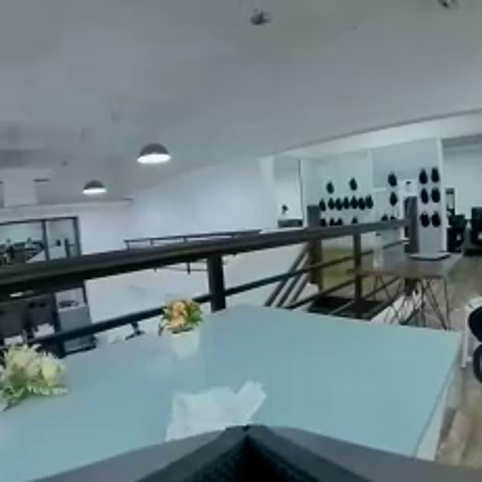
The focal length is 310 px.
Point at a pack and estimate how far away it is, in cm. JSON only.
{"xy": [213, 407], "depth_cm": 42.7}
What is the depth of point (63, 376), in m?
0.65
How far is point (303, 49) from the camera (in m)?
3.51
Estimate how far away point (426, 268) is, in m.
1.92
